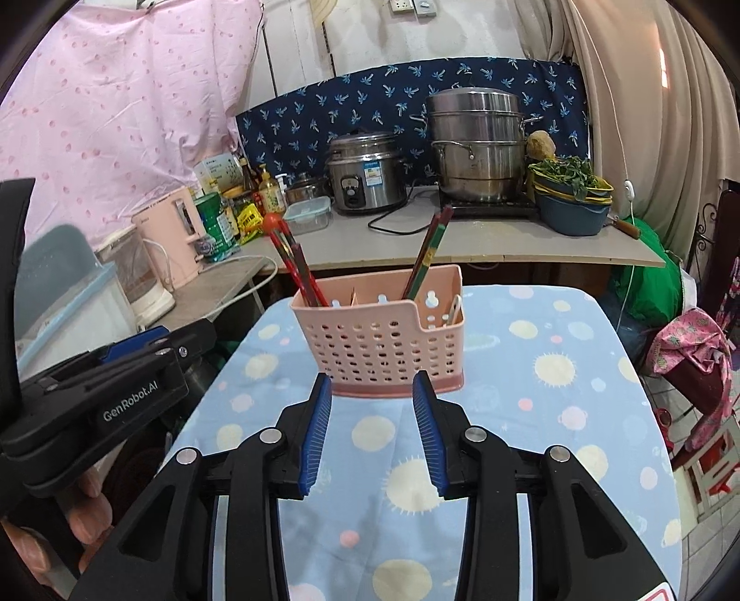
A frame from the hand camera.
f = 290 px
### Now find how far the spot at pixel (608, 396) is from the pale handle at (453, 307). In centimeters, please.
Just about 24.9 cm.

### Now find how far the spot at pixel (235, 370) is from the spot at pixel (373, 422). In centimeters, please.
Just about 27.0 cm.

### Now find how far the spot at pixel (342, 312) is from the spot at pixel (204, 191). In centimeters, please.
Just about 101.9 cm.

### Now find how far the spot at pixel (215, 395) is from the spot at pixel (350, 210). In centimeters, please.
Just about 67.4 cm.

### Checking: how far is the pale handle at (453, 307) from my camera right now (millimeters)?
Its depth is about 317 mm.

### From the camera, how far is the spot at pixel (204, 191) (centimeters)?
The camera is 92.4 cm from the spot at pixel (204, 191).

